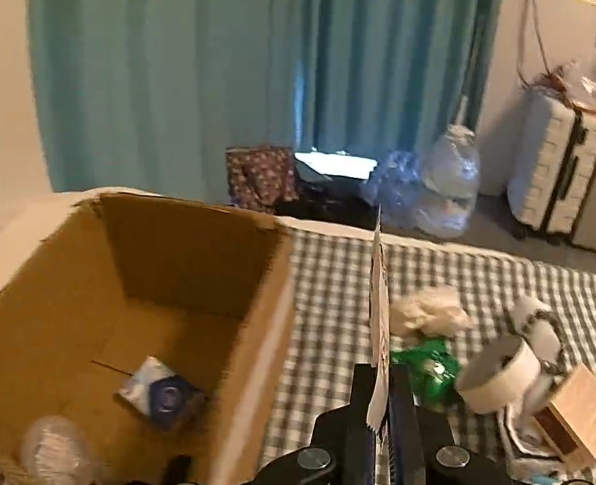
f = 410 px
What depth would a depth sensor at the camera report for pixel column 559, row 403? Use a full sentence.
The z-distance from the camera to pixel column 559, row 403 is 0.267 m.
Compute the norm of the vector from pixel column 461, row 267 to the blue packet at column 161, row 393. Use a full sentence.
Taking depth into account, pixel column 461, row 267 and the blue packet at column 161, row 393 are 0.371 m apart.
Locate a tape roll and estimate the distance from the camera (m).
column 501, row 373, 0.290 m
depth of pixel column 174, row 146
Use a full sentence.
Pixel column 174, row 146 lies at roughly 1.099 m from the camera.
